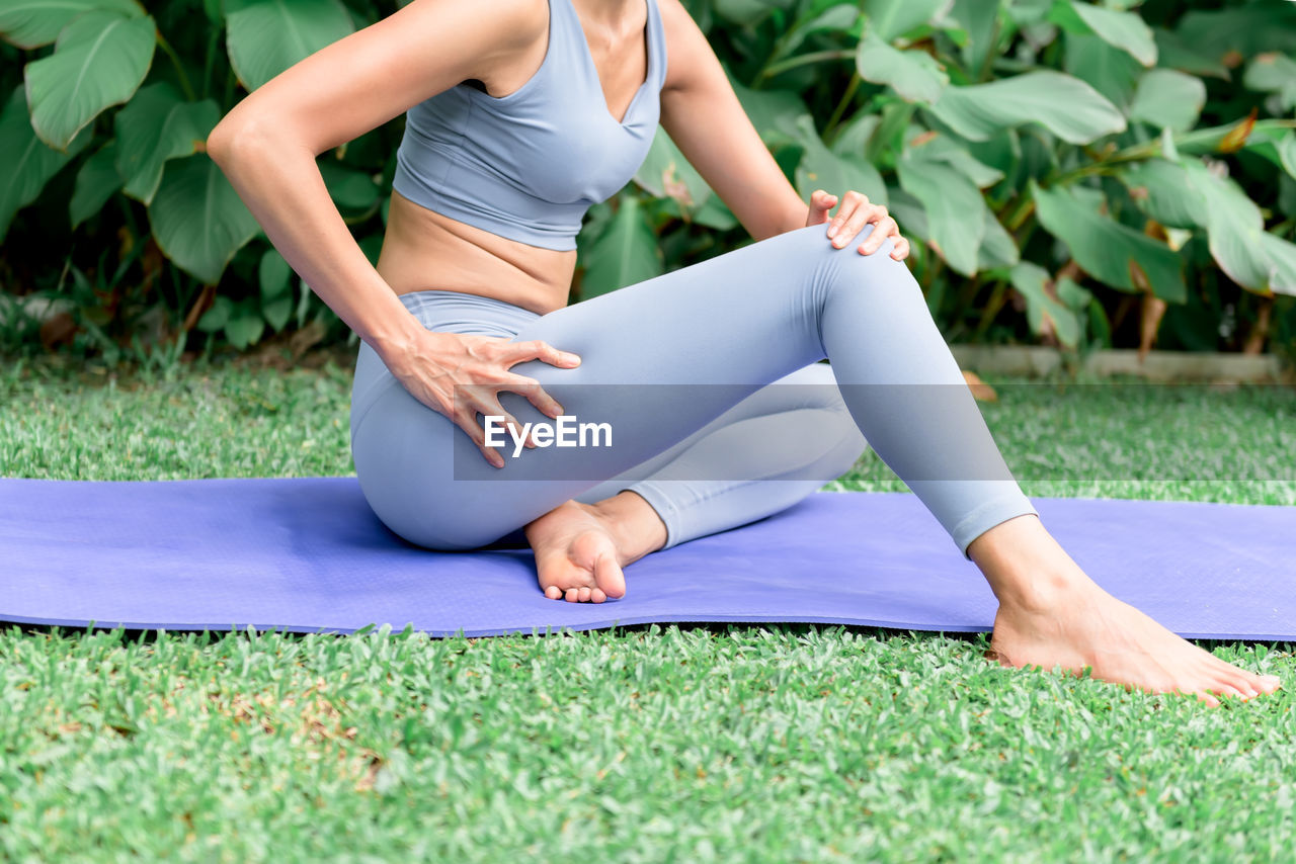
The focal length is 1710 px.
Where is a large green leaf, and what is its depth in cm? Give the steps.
Location: (1031, 106)
Endpoints: (932, 106), (1119, 111)
Apparent size = √((1119 − 932)² + (111 − 106)²) = 187 px
Physical size ≈ 27.6 cm
Depth = focal length × physical size ÷ apparent size = 1710 × 27.6 ÷ 187 = 252.4 cm
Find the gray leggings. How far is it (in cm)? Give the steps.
Location: (699, 402)
Endpoints: (351, 433), (963, 381)
Apparent size = √((963 − 351)² + (433 − 381)²) = 614 px
Physical size ≈ 50.4 cm
Depth = focal length × physical size ÷ apparent size = 1710 × 50.4 ÷ 614 = 140.4 cm
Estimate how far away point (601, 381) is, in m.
1.393
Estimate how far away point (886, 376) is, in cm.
134.6
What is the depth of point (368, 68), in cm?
135.7
